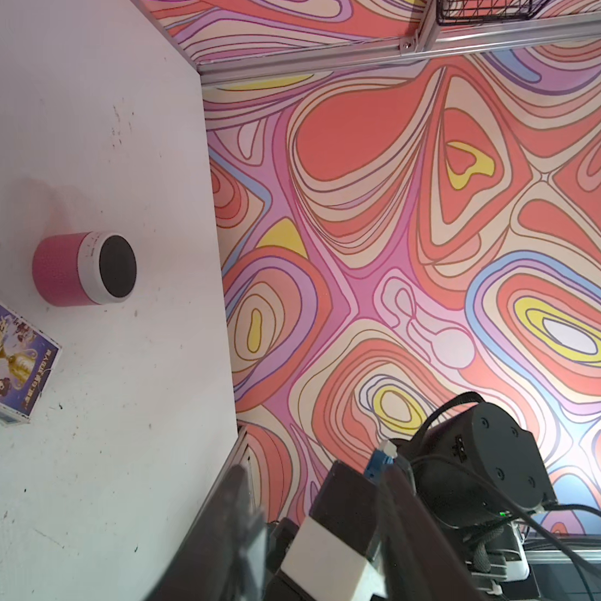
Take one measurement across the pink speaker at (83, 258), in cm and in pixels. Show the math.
Physical span ~ 5.7 cm
Opposite edges: (82, 233), (86, 304)
Span in pixels = sqrt((86 - 82)**2 + (304 - 233)**2) = 71 px
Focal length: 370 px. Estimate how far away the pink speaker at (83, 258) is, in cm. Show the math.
Distance = focal length * physical span / span in pixels = 370 * 5.7 / 71 = 29.7 cm
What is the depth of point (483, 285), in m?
0.769
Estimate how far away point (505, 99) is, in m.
0.736
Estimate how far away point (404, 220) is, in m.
0.771
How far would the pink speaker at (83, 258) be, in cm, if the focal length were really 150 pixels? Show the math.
Distance = focal length * physical span / span in pixels = 150 * 5.7 / 71 = 12.0 cm
